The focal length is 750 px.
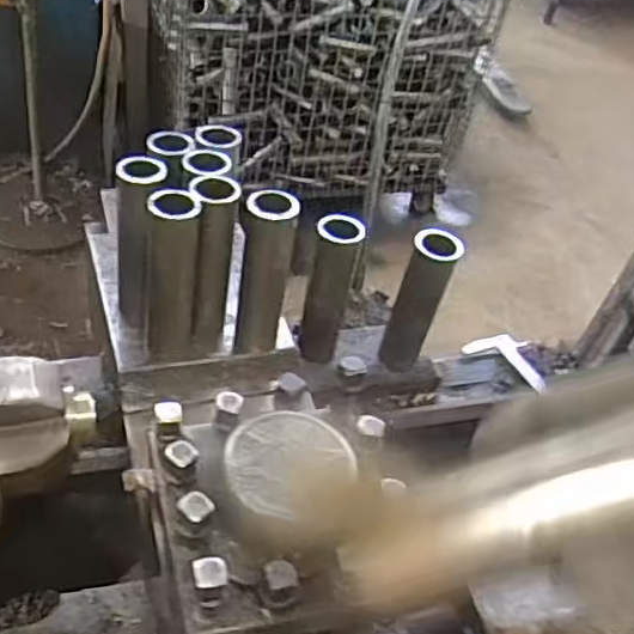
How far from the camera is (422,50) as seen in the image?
2181 mm

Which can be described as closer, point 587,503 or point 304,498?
point 587,503

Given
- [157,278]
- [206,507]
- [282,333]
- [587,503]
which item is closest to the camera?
[587,503]

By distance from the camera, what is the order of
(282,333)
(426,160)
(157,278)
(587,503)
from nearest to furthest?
(587,503)
(157,278)
(282,333)
(426,160)

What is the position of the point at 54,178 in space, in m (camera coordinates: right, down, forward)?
(-0.812, -0.429, 2.254)

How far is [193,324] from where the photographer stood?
719 millimetres

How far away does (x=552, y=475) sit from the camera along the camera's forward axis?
269mm

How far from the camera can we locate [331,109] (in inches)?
87.10

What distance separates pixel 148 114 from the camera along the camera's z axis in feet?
7.503

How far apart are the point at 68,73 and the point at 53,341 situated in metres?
0.810

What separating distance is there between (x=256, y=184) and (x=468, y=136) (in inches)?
28.16

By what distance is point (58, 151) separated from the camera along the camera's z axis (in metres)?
2.233

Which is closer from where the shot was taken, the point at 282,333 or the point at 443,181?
the point at 282,333

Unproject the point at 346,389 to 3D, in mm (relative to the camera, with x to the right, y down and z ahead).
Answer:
(19, 50, 524)

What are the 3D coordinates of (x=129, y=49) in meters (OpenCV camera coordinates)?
(-0.549, -0.784, 2.161)

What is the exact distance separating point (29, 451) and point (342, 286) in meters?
0.375

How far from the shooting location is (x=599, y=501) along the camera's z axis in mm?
253

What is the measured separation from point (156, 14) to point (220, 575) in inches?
81.77

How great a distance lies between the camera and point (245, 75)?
6.833 ft

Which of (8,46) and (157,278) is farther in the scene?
(8,46)

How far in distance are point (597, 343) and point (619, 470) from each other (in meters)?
0.696

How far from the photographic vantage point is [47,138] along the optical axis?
217.1cm

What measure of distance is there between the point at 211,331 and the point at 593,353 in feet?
1.490
